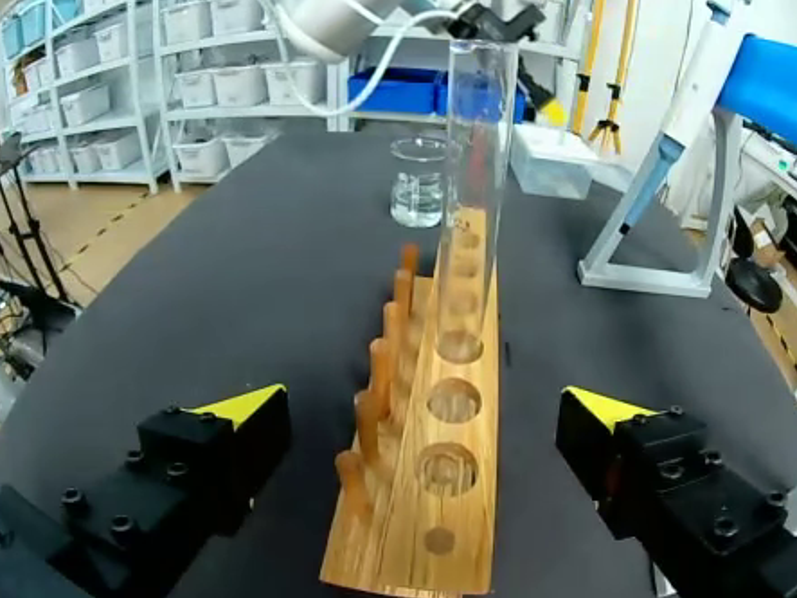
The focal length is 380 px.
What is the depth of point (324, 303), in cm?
30.7
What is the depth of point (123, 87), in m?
2.131
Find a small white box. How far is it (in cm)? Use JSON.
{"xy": [241, 85], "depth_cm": 169.2}
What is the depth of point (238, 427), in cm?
7.4
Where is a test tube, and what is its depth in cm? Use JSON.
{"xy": [481, 76], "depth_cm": 9.6}
